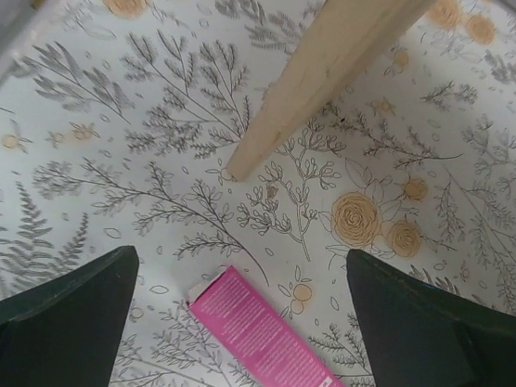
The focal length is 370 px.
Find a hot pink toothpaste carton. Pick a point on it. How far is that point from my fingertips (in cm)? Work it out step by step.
Where the fingertips would meet: at (240, 257), depth ≈ 14.9 cm
Hot pink toothpaste carton: at (225, 303), depth ≈ 19.6 cm
Ahead = object depth - fingertip depth = 19.6 - 14.9 = 4.7 cm
Right of the fingertips ≈ -0.8 cm
Down from the fingertips ≈ 3.0 cm
Straight-line distance = √(ahead² + right² + down²) = √(4.7² + (-0.8)² + 3.0²) = 5.6 cm
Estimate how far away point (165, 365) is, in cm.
21.9
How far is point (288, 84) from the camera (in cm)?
12.5
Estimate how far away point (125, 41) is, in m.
0.246
